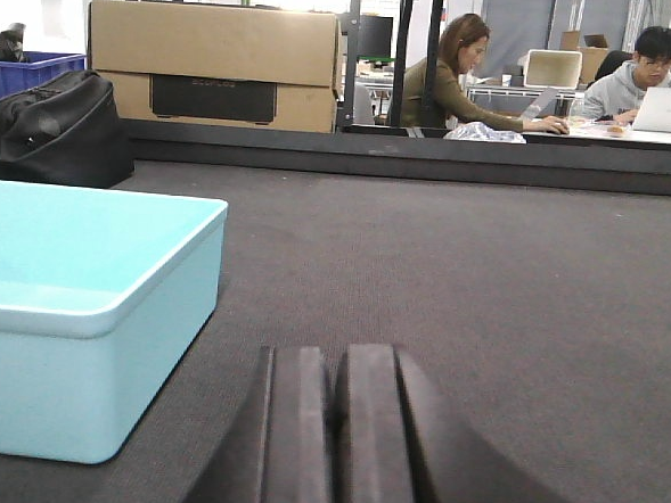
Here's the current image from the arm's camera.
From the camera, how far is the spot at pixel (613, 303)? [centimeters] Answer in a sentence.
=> It's 58.5 cm away.
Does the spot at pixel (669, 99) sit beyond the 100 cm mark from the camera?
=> Yep.
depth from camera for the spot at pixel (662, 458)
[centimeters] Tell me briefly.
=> 36.8 cm.
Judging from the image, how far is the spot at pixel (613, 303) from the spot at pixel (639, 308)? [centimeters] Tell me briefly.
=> 2.4 cm
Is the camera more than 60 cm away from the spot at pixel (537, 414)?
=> Nope.
